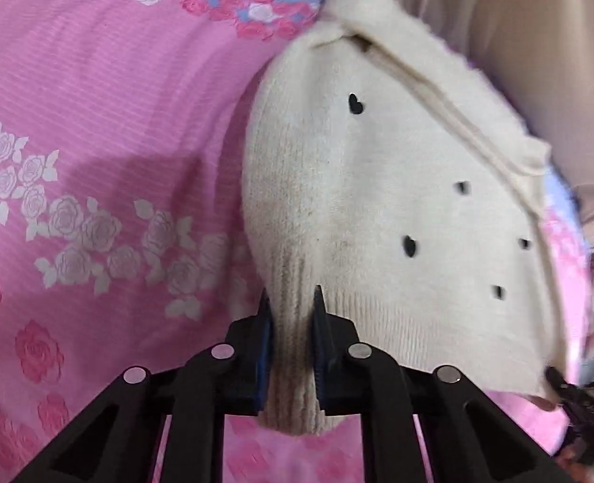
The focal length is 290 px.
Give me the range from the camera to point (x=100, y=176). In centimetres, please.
14.1 cm or so.
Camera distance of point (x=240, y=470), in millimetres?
Roughly 140 mm from the viewpoint.
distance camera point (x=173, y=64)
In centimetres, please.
17.2 cm, roughly.
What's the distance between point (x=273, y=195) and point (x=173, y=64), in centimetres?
Just about 13.9 cm.
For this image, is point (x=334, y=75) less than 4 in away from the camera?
No
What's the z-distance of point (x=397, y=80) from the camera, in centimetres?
Roughly 26.6 cm from the viewpoint.
